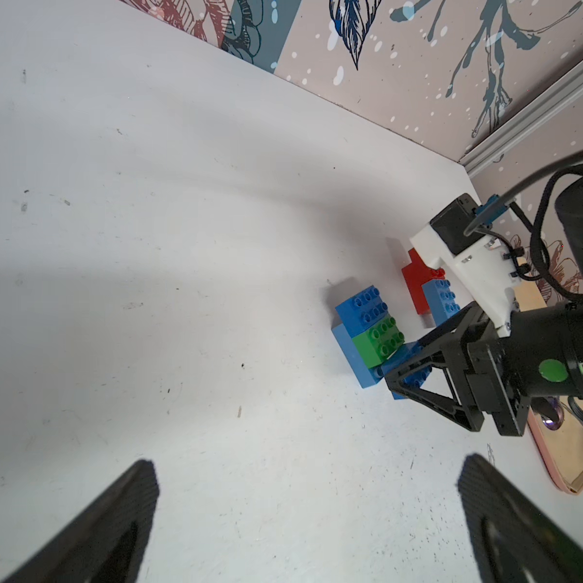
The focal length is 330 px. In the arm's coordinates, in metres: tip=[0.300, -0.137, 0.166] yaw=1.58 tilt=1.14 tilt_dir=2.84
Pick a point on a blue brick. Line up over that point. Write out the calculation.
Blue brick: pixel (363, 308)
Going straight down, the gripper lands at: (166, 492)
Gap right in the picture ≈ 0.144 m
Gap up in the picture ≈ 0.148 m
Picture right, in the arm's axes = (cos(yaw), sin(yaw)) = (cos(1.58), sin(1.58)) = (-0.009, 1.000)
Picture up, in the arm's axes = (-sin(yaw), cos(yaw)) = (-1.000, -0.009)
Move = gap right × picture right + gap up × picture up = 0.144 × (-0.009, 1.000) + 0.148 × (-1.000, -0.009) = (-0.149, 0.143) m
Target = tip + move = (0.300, -0.137) + (-0.149, 0.143) = (0.151, 0.006) m
Distance to move = √((-0.149)² + 0.143²) = 0.207 m
Lined up before the move (within 0.02 m)? 0.207 ≥ 0.02, so no
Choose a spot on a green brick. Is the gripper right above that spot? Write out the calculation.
Green brick: pixel (380, 341)
Going straight down, the gripper lands at: (166, 492)
Gap right in the picture ≈ 0.162 m
Gap up in the picture ≈ 0.119 m
Picture right, in the arm's axes = (cos(yaw), sin(yaw)) = (cos(1.58), sin(1.58)) = (-0.009, 1.000)
Picture up, in the arm's axes = (-sin(yaw), cos(yaw)) = (-1.000, -0.009)
Move = gap right × picture right + gap up × picture up = 0.162 × (-0.009, 1.000) + 0.119 × (-1.000, -0.009) = (-0.120, 0.161) m
Target = tip + move = (0.300, -0.137) + (-0.120, 0.161) = (0.180, 0.024) m
Distance to move = √((-0.120)² + 0.161²) = 0.201 m
Lined up (within 0.02 m)? 0.201 ≥ 0.02, so no
